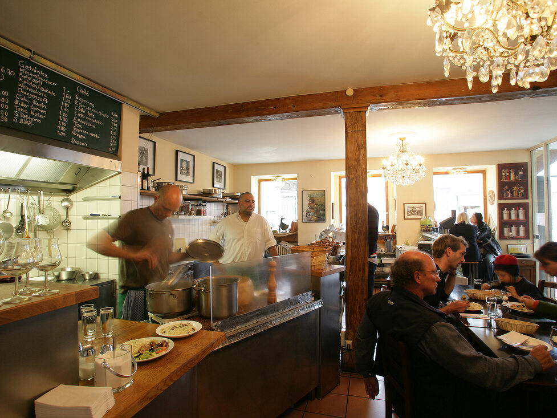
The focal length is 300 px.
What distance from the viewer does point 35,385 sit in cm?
94

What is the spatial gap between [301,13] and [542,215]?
6.25 m

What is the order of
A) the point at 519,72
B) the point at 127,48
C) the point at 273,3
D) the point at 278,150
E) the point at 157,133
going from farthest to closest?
the point at 278,150, the point at 157,133, the point at 127,48, the point at 273,3, the point at 519,72

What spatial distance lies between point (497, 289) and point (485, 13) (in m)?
2.29

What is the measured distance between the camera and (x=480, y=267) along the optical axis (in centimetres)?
546

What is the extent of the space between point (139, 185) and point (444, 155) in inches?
240

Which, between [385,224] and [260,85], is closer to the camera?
[260,85]

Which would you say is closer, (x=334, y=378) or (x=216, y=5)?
(x=216, y=5)

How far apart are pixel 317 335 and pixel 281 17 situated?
96.4 inches

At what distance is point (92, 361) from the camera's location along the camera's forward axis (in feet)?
3.92

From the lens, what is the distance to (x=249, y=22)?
7.15 feet

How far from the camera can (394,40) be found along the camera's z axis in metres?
2.39

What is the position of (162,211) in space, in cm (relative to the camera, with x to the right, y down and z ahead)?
(-99, 2, 258)

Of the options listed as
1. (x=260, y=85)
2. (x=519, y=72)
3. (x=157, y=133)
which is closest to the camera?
(x=519, y=72)

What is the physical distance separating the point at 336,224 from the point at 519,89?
4.79 m

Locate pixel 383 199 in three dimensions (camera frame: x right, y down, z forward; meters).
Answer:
(2.57, -0.22, 7.33)

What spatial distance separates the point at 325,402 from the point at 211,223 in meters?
4.36

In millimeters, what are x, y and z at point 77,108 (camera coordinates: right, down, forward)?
(-1936, -974, 2937)

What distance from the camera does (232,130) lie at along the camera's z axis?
185 inches

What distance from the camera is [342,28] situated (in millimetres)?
2241

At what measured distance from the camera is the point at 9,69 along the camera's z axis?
2394 millimetres

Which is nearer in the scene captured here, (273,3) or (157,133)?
(273,3)

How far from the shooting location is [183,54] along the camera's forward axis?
2.59 m
